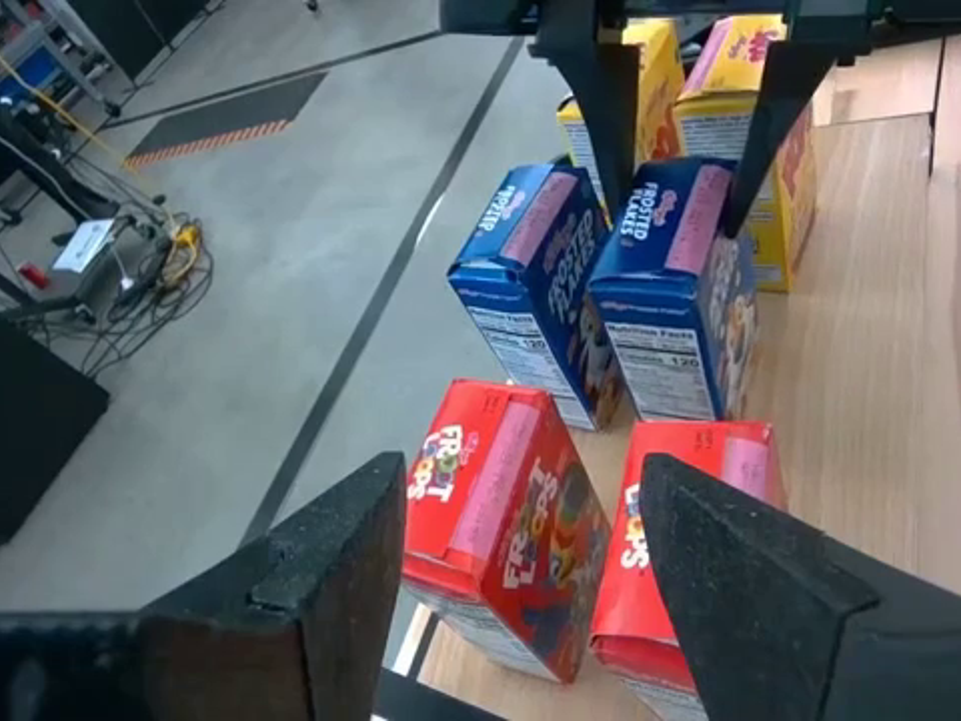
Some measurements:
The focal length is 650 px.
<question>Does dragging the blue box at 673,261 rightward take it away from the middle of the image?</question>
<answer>yes</answer>
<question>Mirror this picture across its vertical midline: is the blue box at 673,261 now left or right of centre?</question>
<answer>left</answer>
